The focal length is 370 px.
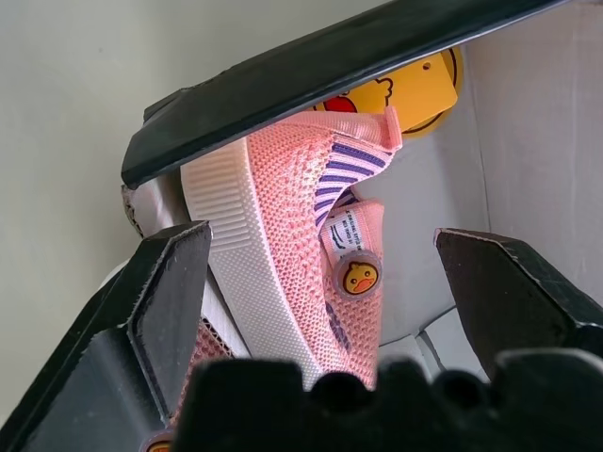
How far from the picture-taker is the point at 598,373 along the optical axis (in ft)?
0.158

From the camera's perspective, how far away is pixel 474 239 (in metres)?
0.086

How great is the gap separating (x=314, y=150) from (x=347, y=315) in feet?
0.221

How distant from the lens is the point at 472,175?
0.202m

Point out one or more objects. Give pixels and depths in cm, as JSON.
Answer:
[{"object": "shoe", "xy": [292, 226], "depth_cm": 11.5}]

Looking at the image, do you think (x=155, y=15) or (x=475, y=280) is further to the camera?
(x=155, y=15)

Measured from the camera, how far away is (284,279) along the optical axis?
118 mm

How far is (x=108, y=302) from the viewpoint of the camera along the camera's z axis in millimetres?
64

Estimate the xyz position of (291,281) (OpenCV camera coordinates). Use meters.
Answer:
(-0.002, 0.018, 0.119)

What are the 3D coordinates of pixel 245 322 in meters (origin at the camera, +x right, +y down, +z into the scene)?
(-0.017, 0.032, 0.123)

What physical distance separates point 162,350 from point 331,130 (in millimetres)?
79

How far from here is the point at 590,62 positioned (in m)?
0.130

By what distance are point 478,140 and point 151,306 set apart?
7.30 inches

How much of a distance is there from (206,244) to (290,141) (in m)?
0.038

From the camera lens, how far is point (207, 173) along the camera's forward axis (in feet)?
0.337

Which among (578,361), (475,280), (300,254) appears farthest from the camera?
(300,254)

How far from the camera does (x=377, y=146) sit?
12.6cm

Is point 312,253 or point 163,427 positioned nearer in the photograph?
point 163,427
